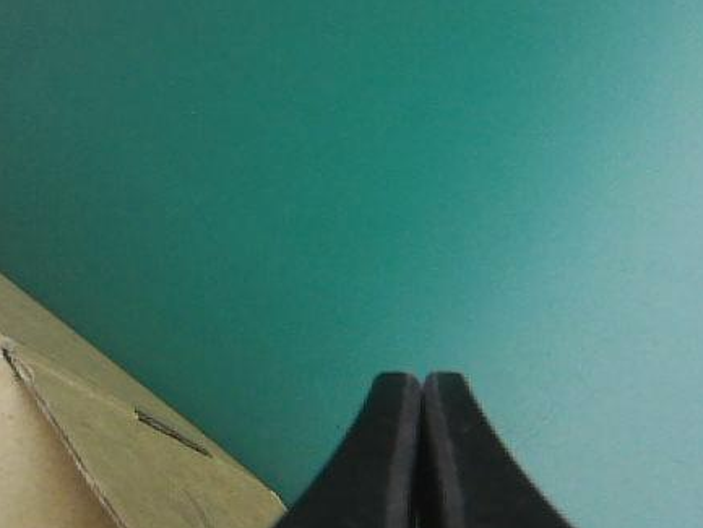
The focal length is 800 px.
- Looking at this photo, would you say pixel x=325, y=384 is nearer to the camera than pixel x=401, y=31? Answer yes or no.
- Yes.
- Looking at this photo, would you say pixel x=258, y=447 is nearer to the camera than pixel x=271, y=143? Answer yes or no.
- Yes.
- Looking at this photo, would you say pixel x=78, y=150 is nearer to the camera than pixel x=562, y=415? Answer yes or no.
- No.
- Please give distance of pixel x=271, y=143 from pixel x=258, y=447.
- 16.7 centimetres.
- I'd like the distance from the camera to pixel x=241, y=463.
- 37.6 centimetres.
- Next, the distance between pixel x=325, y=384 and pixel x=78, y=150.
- 20.6 centimetres.
